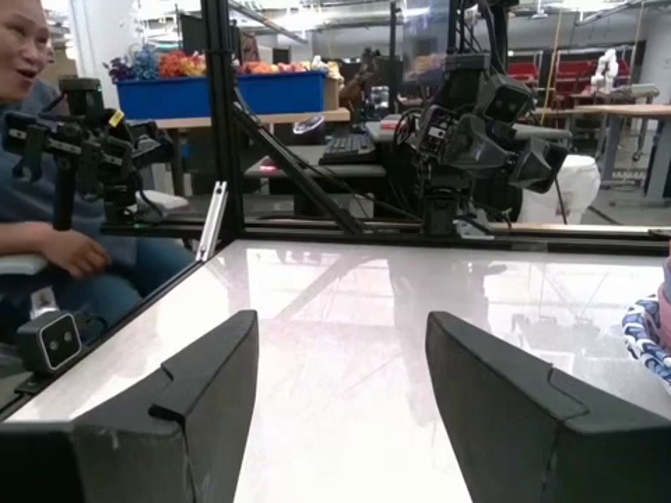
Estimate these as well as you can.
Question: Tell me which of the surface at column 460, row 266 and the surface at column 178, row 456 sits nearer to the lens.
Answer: The surface at column 178, row 456 is the nearer one.

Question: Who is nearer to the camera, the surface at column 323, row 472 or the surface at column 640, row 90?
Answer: It's the surface at column 323, row 472.

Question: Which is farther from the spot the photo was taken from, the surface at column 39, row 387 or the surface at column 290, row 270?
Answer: Probably the surface at column 290, row 270.

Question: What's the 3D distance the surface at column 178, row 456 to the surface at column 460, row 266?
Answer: They're about 0.666 m apart.

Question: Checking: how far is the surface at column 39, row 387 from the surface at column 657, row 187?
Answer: Approximately 4.936 m.

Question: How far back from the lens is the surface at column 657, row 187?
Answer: I'd estimate 4.171 m.

